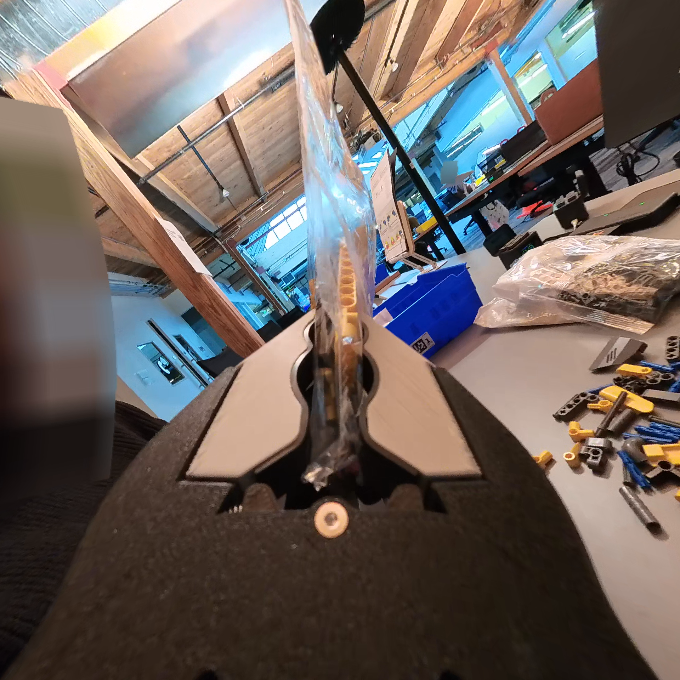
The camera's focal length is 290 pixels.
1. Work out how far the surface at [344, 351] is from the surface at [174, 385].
5.16 meters
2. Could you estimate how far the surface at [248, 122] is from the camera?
4.07 meters
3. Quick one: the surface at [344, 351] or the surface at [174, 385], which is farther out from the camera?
the surface at [174, 385]
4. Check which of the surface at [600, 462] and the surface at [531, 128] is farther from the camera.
the surface at [531, 128]
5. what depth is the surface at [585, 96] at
1.66 meters
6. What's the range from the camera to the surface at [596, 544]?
0.17 meters
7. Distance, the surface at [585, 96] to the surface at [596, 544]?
2.50 meters
